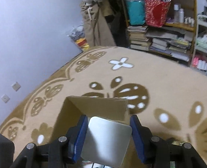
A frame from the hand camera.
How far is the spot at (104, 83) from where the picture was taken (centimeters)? Maybe 39.9 cm.
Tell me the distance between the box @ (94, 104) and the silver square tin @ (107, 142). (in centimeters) About 15.2 cm.
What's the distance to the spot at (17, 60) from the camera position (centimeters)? It's roughly 90.8 cm from the lens.
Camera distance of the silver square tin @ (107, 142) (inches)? 3.9 in or so.
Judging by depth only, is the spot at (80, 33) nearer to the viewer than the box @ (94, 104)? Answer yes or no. No.
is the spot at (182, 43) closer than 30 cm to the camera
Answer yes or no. No.
